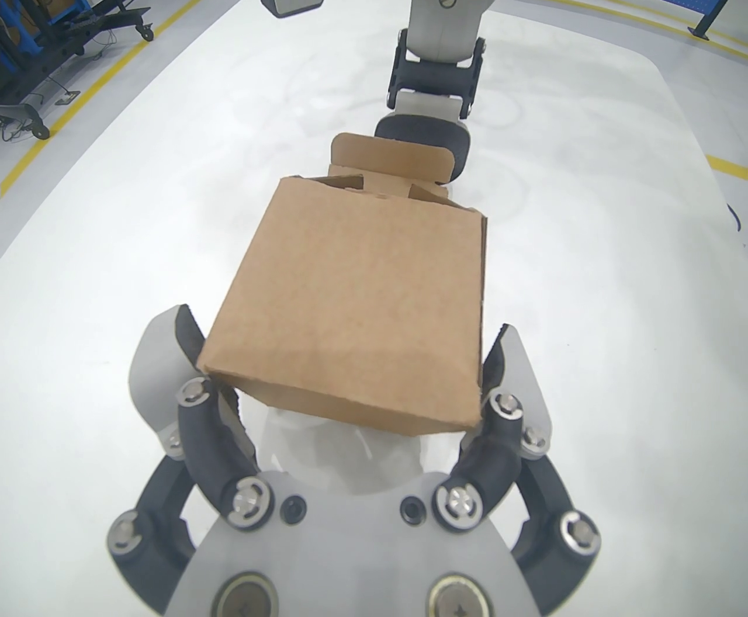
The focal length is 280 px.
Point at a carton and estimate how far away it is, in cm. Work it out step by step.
Position in the image: (356, 292)
Opposite edges: (245, 254), (481, 304)
Apparent size = sqrt((481 - 245)**2 + (304 - 254)**2) = 241 px
Physical size ~ 7.9 cm
Distance = focal length * physical size / apparent size = 280 * 7.9 / 241 = 9.2 cm
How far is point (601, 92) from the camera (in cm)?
28.5
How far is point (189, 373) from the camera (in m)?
0.09
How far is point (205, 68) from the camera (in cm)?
28.6
